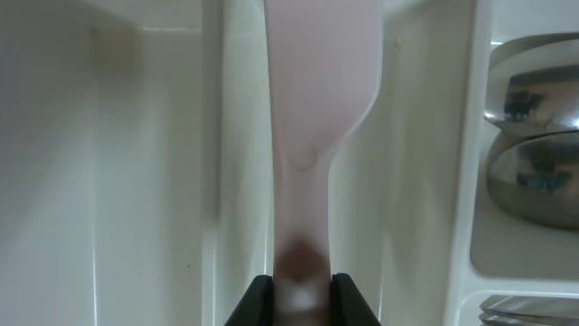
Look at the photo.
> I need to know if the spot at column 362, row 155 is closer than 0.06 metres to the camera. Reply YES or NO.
NO.
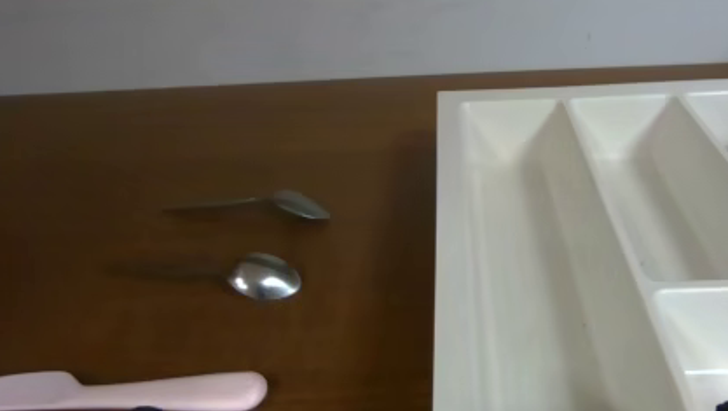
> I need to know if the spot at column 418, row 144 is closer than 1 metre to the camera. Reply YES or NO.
YES.
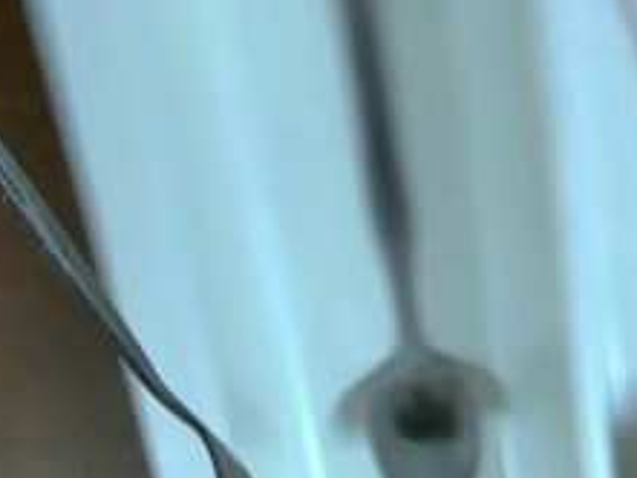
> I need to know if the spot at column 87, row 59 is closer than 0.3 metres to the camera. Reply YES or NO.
YES.
